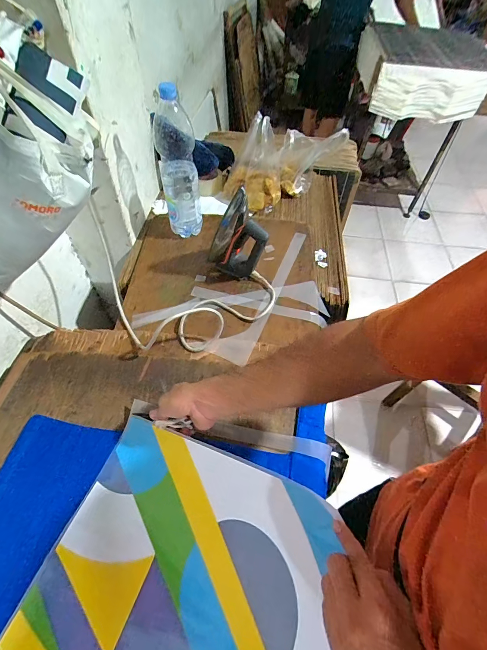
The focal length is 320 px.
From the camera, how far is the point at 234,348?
2.237 feet

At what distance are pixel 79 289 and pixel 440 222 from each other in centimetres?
244.0

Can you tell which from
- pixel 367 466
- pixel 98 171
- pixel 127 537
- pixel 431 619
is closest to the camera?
pixel 431 619

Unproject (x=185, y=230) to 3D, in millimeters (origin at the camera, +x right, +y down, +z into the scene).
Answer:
(-154, -252, 859)

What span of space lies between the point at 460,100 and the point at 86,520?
2.148 meters

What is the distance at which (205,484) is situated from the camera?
1.549ft

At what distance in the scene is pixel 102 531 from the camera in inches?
18.98

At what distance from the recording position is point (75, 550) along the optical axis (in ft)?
1.532

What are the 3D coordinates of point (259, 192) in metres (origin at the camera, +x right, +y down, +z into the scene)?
(0.048, -0.391, 0.953)

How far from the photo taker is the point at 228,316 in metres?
0.725

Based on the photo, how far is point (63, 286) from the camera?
881 mm

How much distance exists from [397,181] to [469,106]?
72.3 centimetres

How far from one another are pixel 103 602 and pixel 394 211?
2.583m

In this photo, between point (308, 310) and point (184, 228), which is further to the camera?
point (184, 228)

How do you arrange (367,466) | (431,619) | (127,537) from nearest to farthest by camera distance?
(431,619) → (127,537) → (367,466)

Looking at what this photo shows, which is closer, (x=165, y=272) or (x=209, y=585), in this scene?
(x=209, y=585)

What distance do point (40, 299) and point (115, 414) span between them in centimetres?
38.2

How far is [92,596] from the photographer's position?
0.438 m

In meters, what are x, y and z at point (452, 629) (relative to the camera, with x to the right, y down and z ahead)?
(0.165, 0.240, 0.255)

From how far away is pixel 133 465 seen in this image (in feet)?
1.752

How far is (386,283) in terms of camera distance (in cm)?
194.1

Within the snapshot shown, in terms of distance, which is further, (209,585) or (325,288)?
(325,288)

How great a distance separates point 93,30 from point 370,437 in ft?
5.179
